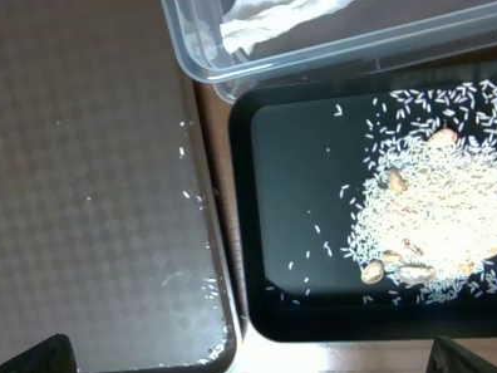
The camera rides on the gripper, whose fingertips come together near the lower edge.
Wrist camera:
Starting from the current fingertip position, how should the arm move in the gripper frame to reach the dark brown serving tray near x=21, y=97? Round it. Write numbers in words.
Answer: seven inches left, then one inch up, then eleven inches forward
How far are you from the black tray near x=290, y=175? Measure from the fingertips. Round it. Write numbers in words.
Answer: nine inches
